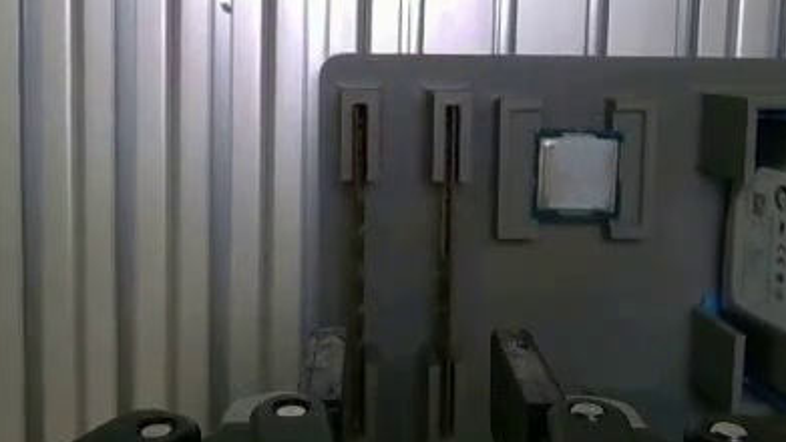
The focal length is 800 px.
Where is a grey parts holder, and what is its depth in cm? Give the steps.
Pixel: (606, 292)
Edge pixels: (320, 271), (720, 276)
Span in the image = sqrt((720 - 320)^2 + (276 - 271)^2) = 400 px
Actual span: about 17.0 cm
Depth = focal length * actual span / span in the image = 800 * 17.0 / 400 = 34.0 cm
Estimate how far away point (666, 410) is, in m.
0.343
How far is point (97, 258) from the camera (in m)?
0.338
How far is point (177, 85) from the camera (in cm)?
33.2
